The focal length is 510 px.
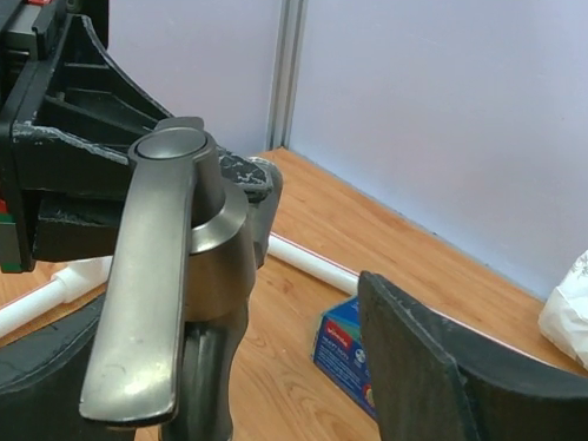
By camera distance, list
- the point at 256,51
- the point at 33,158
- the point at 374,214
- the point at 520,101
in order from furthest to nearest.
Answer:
1. the point at 256,51
2. the point at 374,214
3. the point at 520,101
4. the point at 33,158

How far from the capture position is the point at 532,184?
62.0 centimetres

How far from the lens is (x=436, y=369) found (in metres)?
0.088

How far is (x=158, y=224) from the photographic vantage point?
0.293 ft

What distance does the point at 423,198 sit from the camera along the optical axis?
739mm

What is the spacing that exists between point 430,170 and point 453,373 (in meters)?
0.666

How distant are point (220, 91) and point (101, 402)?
0.778 meters

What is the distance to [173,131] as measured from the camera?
0.112 meters

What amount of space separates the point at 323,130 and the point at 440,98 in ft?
0.738

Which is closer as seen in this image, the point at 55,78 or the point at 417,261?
the point at 55,78

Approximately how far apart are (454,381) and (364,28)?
0.726 m

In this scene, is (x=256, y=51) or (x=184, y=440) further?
(x=256, y=51)

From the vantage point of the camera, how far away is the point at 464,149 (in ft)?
2.207

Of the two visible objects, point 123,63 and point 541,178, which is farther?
point 123,63

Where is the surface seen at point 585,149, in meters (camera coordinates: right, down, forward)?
(0.316, -0.078, 0.568)

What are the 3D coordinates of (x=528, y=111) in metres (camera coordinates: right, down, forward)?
(0.270, -0.126, 0.601)

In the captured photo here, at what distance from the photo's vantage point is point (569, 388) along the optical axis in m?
0.068

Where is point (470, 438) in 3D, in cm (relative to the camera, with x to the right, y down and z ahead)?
(2.5, 3.1, 7.4)

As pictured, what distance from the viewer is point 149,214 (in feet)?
0.298

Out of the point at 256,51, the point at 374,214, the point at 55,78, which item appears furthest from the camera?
the point at 256,51

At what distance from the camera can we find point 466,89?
2.130ft

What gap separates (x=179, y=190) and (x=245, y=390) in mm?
386

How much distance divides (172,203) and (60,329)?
0.034 meters
